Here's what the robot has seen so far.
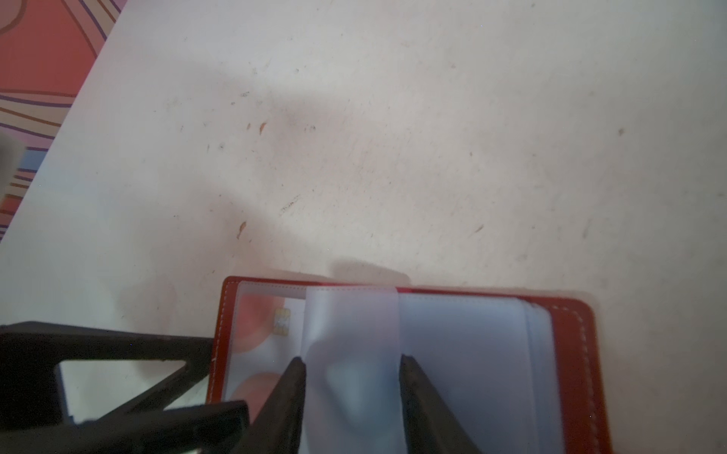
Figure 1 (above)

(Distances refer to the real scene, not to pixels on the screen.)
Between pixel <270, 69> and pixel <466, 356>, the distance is 7.6 in.
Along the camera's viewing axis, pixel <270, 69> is 6.9 in out.
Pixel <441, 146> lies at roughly 4.6 in from the camera.
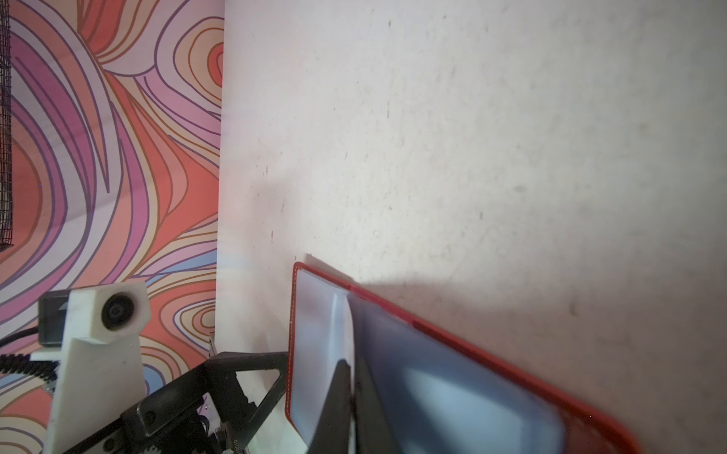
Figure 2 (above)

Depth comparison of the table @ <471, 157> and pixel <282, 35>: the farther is pixel <282, 35>.
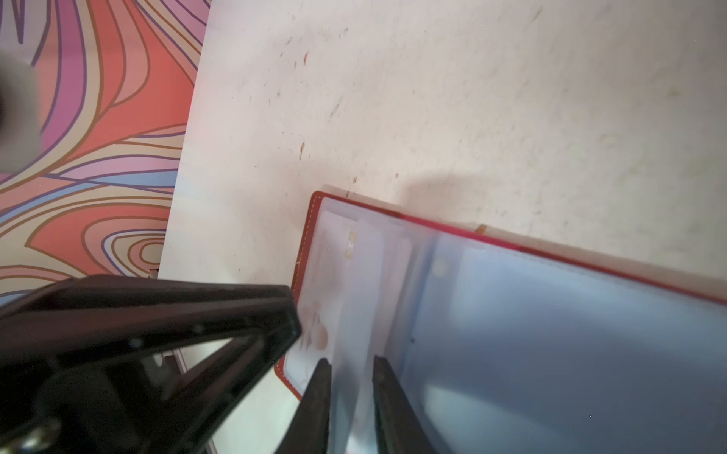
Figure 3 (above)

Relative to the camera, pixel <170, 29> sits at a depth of 15.5 in.
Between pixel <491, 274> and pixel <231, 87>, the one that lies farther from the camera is pixel <231, 87>.
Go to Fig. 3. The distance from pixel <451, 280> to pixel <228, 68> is 12.8 in.
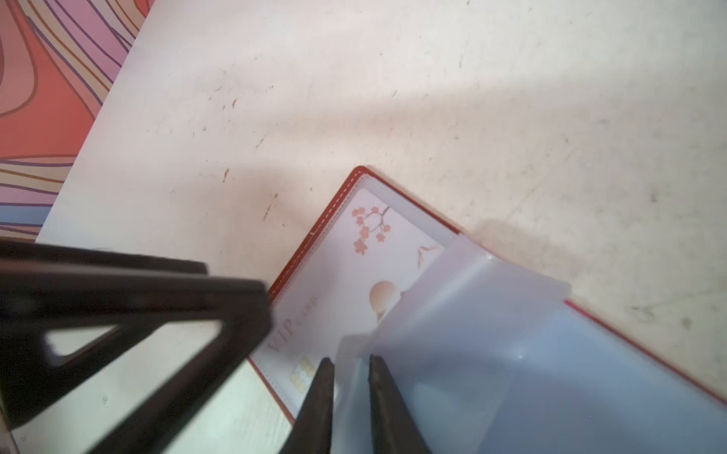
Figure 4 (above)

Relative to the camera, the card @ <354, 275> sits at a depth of 4.3 in.
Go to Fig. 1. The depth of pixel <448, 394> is 3.6 in.
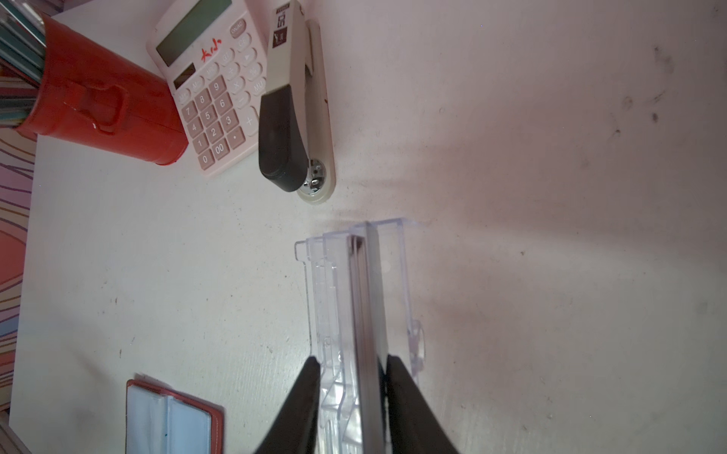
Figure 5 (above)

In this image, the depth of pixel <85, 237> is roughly 15.0 in.
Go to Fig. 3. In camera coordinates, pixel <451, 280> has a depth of 3.5 in.
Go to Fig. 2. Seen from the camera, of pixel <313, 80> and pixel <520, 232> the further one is pixel <313, 80>.
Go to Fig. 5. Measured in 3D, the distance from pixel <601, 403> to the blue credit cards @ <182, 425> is 14.1 in.
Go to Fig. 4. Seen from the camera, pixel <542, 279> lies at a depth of 3.3 in.
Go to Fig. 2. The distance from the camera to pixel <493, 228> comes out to 3.0 in.
